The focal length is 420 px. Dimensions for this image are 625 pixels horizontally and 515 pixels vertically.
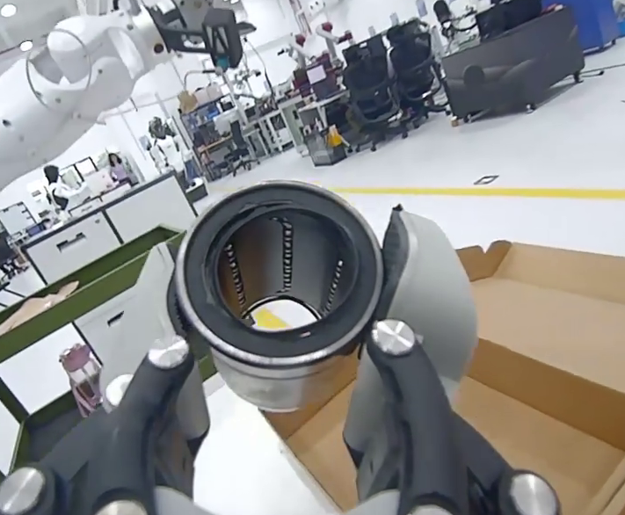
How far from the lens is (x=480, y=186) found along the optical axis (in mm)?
2402

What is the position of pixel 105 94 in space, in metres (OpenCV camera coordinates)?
(-0.267, -0.208, 0.513)

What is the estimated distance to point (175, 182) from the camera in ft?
6.320

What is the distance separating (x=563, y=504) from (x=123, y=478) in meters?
0.379

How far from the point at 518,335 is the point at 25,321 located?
0.977 m

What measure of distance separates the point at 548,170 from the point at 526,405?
2110mm

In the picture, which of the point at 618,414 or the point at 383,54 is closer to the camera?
the point at 618,414

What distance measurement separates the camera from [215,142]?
19.642 ft

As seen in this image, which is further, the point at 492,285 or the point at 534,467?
the point at 492,285

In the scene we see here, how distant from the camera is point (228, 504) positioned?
47.2 cm

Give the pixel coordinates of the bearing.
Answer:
(281,292)

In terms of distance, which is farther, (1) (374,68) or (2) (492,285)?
(1) (374,68)

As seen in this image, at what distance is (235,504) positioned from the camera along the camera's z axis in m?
0.469

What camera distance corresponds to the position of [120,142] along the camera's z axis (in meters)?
5.724

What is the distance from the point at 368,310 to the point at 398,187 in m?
3.013

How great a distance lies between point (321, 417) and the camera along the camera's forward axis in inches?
20.59

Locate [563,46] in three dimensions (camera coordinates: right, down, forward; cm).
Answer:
(180.6, -153.0, 299.9)

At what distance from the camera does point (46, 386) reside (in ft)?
8.202
